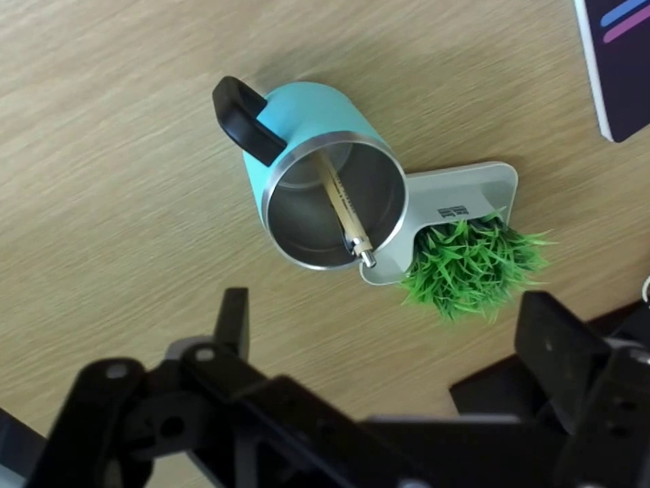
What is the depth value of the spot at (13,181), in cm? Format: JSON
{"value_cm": 34.5}
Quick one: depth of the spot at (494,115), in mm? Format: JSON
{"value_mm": 409}
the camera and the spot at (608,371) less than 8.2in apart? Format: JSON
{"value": true}
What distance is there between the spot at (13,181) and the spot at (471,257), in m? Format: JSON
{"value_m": 0.339}
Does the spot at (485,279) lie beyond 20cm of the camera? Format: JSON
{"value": true}
